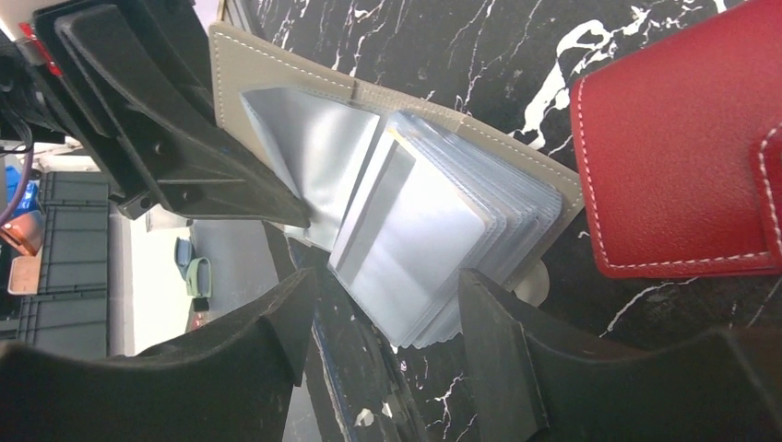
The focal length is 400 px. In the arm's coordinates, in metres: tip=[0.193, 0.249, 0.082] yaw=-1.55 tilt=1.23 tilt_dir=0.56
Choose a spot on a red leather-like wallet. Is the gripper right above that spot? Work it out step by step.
Red leather-like wallet: pixel (677, 110)
Where the gripper would land: (423, 274)
Gap right in the picture: about 0.085 m
Gap up in the picture: about 0.046 m
Picture right, in the arm's axes = (cos(yaw), sin(yaw)) = (cos(-1.55), sin(-1.55)) = (0.021, -1.000)
Picture up, in the arm's axes = (-sin(yaw), cos(yaw)) = (1.000, 0.021)
Move = gap right * picture right + gap up * picture up = 0.085 * (0.021, -1.000) + 0.046 * (1.000, 0.021) = (0.048, -0.084) m
Goal = tip + move = (0.193, 0.249) + (0.048, -0.084) = (0.241, 0.165) m
Distance to move = sqrt(0.048^2 + (-0.084)^2) = 0.097 m
Lined up (within 0.02 m)? 0.097 >= 0.02, so no
